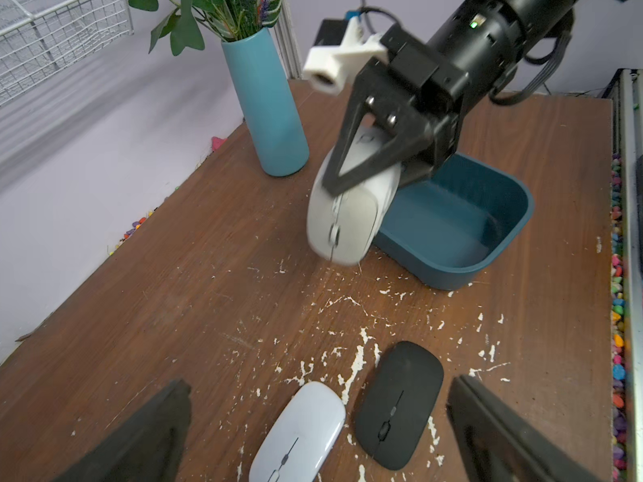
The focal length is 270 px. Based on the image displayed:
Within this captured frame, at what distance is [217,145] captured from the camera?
64.2 centimetres

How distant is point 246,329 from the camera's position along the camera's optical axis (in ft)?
1.174

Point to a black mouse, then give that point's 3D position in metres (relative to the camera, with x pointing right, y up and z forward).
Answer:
(399,405), at (0.075, -0.148, 0.265)

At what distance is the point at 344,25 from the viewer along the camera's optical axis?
0.204 m

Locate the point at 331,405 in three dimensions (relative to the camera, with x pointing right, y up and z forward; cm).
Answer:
(1.0, -15.6, 27.8)

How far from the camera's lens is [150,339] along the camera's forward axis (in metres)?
0.376

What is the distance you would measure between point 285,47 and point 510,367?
2.702ft

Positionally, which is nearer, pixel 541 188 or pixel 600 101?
pixel 541 188

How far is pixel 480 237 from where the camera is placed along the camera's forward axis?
1.217ft

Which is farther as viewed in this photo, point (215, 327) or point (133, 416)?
point (215, 327)

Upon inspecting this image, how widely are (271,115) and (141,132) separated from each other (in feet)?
0.921

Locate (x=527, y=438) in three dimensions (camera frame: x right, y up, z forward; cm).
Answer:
(4.6, -4.1, 6.2)

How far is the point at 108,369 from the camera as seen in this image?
36.3cm

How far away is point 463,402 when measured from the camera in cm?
8.3

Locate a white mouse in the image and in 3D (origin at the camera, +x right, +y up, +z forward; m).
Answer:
(297,434), at (-0.024, -0.176, 0.265)

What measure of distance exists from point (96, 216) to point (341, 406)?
1.702 ft

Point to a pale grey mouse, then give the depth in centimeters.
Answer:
[342,225], 20.0 centimeters

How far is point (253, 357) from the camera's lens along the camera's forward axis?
1.104 feet

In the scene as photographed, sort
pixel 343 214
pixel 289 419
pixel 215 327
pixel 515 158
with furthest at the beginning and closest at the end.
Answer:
1. pixel 515 158
2. pixel 215 327
3. pixel 289 419
4. pixel 343 214

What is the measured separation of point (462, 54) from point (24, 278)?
639 millimetres
